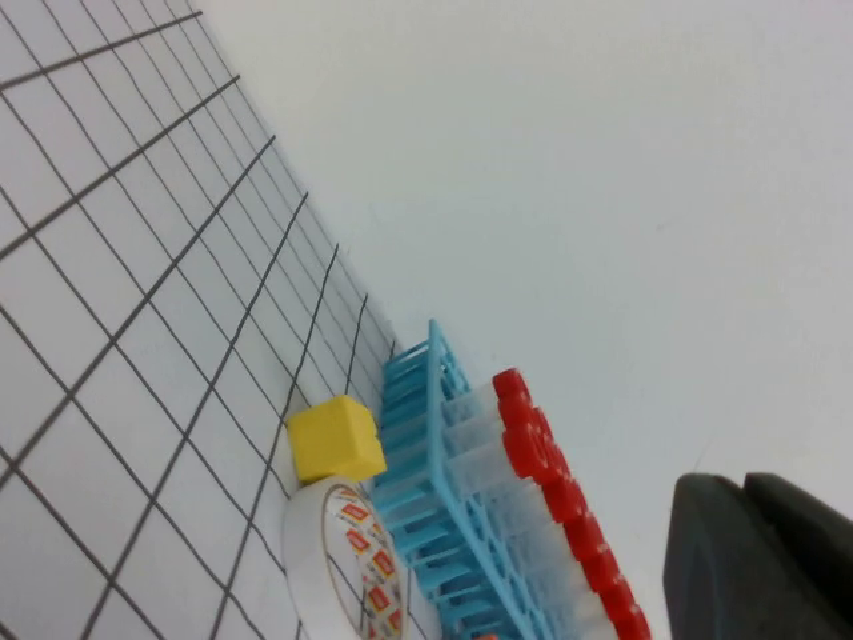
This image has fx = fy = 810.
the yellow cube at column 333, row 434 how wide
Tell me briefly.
4.7 cm, roughly.
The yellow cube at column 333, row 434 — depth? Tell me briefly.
Roughly 41.0 cm.
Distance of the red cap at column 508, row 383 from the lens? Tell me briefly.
Its depth is about 52.5 cm.
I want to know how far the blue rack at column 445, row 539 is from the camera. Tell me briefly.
Roughly 49.5 cm.
